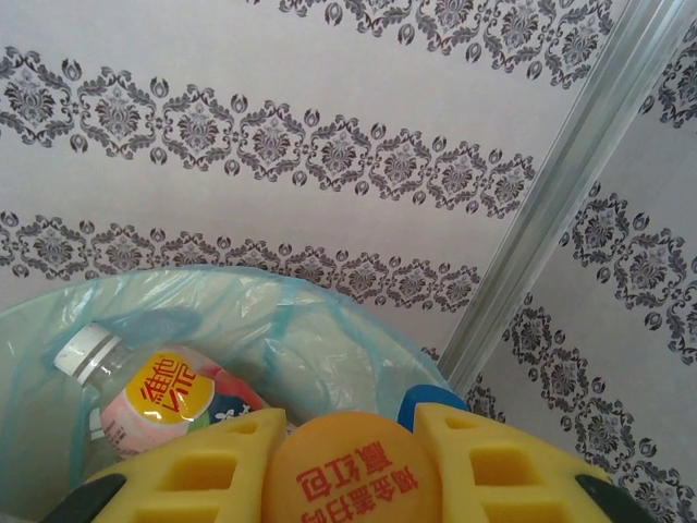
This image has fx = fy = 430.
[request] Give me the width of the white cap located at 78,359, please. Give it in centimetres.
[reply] Roughly 1.9 centimetres.
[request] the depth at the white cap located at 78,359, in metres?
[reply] Roughly 0.227 metres.
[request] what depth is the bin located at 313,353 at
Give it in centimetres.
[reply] Roughly 28.1 centimetres.
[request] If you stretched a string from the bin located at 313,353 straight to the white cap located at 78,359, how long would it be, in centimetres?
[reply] Roughly 13.3 centimetres.
